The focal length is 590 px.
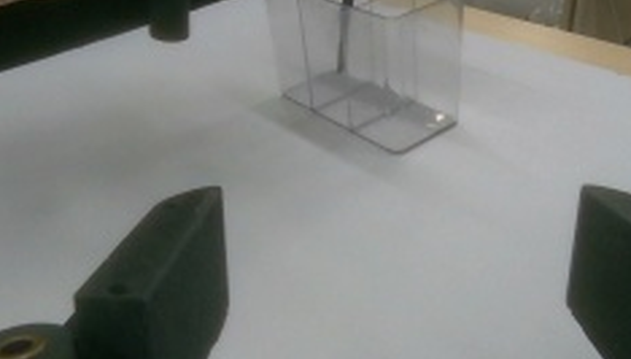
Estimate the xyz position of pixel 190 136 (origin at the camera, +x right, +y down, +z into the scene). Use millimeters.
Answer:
(-82, -28, 394)

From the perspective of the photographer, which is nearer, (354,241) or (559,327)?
(559,327)

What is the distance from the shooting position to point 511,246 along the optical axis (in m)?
0.280

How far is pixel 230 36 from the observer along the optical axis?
0.530 metres

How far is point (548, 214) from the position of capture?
0.295 m

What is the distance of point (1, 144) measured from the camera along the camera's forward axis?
409 mm

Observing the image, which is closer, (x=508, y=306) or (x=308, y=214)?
(x=508, y=306)

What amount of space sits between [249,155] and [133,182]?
0.232 ft

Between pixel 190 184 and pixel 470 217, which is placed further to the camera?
pixel 190 184

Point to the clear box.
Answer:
(370, 44)

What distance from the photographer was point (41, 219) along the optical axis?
335 millimetres

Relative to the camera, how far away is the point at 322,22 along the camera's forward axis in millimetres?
350

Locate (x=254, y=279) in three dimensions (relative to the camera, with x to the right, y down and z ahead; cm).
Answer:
(-2.8, 4.7, 28.0)

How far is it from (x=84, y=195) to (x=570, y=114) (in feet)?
1.003

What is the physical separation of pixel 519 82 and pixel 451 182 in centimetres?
13.4

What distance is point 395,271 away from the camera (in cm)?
27.5

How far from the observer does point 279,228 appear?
1.015 ft

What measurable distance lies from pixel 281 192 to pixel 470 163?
0.364ft
